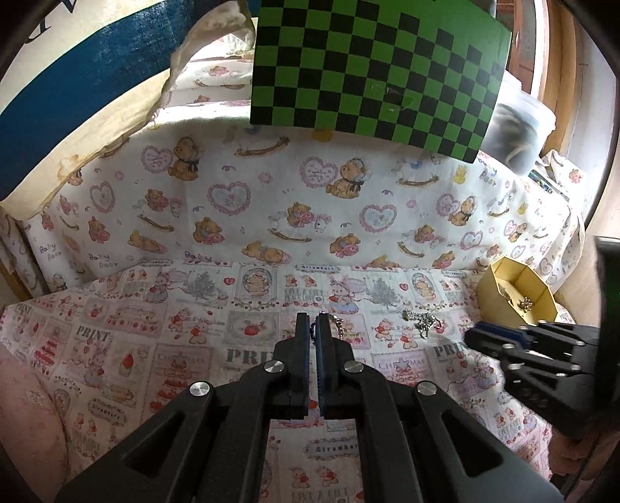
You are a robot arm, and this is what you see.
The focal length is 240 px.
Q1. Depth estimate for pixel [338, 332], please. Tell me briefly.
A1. 18.6 cm, roughly.

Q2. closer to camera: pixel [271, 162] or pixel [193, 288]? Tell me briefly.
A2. Pixel [271, 162], I think.

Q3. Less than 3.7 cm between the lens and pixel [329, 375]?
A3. no

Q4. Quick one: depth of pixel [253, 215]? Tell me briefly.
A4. 19.6 cm or so.

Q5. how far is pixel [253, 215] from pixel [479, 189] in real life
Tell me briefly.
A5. Straight line: 22.2 cm.

